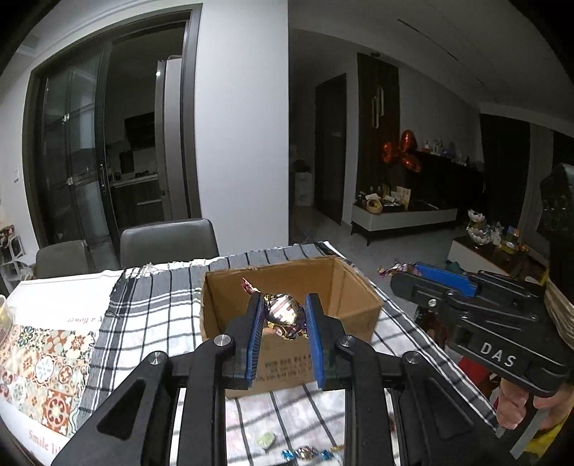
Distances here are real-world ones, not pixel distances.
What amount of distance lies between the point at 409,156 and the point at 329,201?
4.514 feet

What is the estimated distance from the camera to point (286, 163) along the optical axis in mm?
1392

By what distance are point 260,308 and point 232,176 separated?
1.340 metres

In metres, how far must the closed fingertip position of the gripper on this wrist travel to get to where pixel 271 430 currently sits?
0.250

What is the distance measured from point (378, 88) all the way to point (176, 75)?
2153 millimetres

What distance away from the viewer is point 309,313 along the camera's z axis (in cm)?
10.5

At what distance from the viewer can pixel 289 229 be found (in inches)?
63.36

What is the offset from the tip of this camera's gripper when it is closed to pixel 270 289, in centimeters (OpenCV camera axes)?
(-2.4, 4.4, 24.3)

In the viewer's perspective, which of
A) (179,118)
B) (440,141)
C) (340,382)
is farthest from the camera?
(440,141)

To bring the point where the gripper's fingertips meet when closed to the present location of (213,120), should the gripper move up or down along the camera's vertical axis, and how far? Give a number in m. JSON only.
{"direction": "up", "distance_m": 0.777}

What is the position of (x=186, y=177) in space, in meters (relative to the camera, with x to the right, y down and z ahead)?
(-0.614, -0.419, 1.250)

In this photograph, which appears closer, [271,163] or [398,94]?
[271,163]

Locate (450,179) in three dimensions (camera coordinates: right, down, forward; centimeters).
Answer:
(259.6, -101.2, 261.7)

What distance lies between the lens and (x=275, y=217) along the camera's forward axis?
60.36 inches

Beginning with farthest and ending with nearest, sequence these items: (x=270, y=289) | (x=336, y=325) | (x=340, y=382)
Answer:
(x=270, y=289) → (x=336, y=325) → (x=340, y=382)

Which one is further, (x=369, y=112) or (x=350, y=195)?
(x=350, y=195)

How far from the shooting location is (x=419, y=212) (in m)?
2.415

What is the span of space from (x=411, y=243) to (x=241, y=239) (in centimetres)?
212.2

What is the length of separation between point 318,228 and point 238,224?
5.214 feet

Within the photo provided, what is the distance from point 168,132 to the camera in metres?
1.220

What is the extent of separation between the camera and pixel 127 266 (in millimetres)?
629

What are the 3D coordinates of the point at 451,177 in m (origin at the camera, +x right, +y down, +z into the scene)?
(2.612, -1.037, 2.609)

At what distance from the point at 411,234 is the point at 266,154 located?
236.0 cm

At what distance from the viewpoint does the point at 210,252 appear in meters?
0.718

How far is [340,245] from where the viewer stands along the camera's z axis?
241.7cm

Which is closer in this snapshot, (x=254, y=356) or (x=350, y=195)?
(x=254, y=356)

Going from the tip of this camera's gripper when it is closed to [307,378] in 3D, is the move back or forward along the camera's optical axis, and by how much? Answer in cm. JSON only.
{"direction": "forward", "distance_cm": 16.4}
